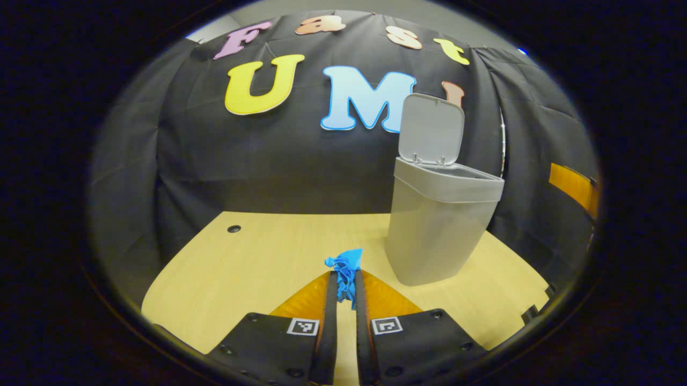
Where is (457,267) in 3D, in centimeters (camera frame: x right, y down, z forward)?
(29.3, 20.1, 33.1)

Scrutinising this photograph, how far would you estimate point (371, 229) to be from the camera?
2.014 ft

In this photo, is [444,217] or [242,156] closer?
[444,217]

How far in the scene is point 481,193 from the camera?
0.791 feet

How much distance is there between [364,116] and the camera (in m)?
0.57

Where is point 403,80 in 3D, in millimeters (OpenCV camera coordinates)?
(249, -546, 504)

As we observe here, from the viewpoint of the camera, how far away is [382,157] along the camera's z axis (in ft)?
2.13

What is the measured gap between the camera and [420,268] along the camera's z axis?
310 millimetres

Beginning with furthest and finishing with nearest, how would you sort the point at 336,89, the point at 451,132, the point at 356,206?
1. the point at 356,206
2. the point at 336,89
3. the point at 451,132

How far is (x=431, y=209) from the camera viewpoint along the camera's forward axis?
10.48 inches

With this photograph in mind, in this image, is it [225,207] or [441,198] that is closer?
[441,198]

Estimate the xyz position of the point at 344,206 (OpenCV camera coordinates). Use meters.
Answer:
(0.008, 0.040, 0.726)

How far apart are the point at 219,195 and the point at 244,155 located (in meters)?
0.25

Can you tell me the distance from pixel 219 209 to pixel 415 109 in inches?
34.94

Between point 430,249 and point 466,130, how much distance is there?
69.6 cm

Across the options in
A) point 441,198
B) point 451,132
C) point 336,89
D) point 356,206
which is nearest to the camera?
point 441,198

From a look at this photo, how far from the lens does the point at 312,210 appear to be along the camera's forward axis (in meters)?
0.72

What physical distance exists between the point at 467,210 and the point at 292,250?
46.4 cm

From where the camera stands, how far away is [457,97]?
516 mm

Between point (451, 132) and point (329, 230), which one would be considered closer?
point (451, 132)

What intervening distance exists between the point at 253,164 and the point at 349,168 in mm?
386

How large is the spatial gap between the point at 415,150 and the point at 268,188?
0.57m

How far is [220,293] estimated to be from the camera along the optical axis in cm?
26.7
